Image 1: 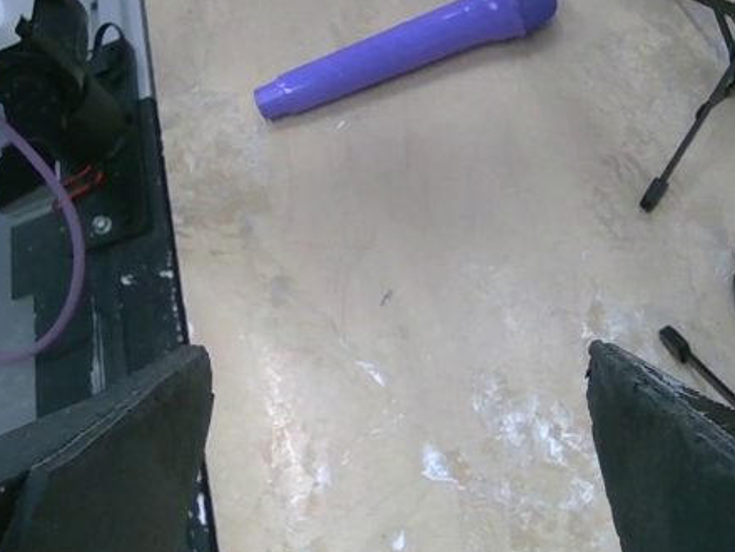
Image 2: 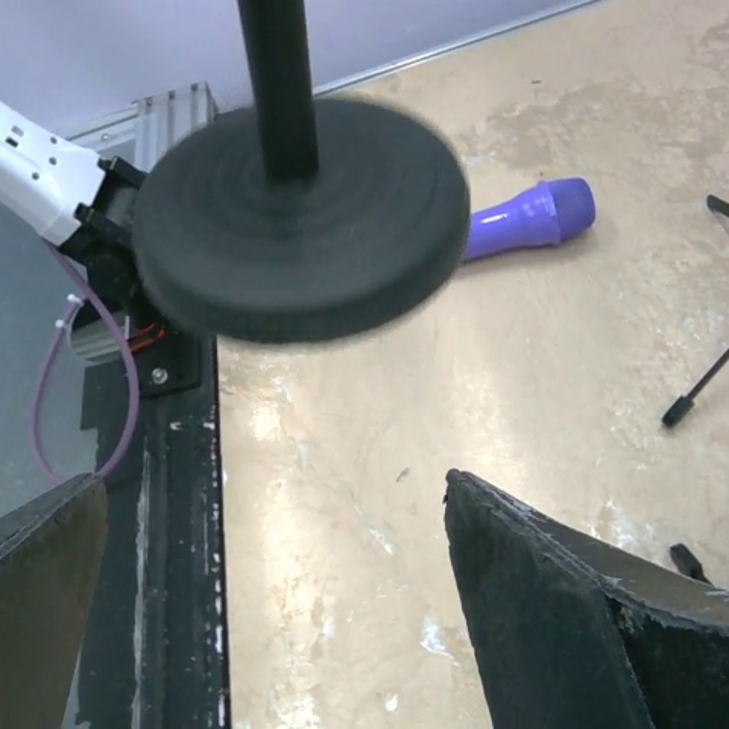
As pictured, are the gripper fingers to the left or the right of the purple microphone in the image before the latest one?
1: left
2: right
1: left

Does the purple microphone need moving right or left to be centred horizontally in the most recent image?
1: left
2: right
1: left

